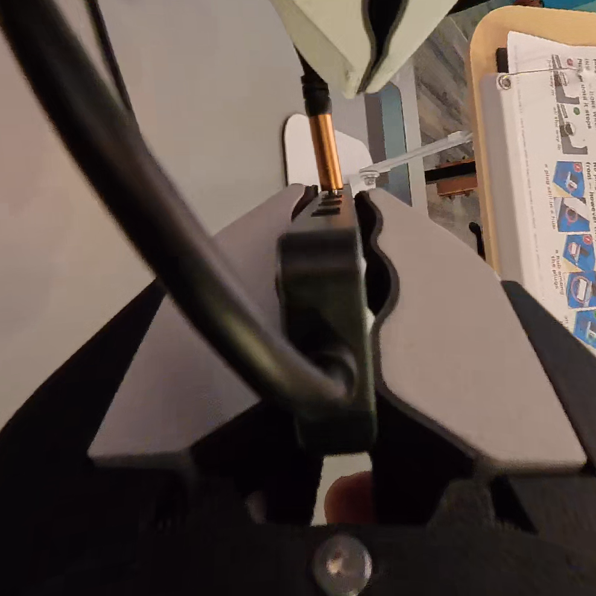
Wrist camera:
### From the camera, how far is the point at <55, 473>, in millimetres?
67mm.

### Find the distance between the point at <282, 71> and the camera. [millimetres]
405mm.

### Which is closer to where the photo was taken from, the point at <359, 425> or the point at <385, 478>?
The point at <359, 425>.

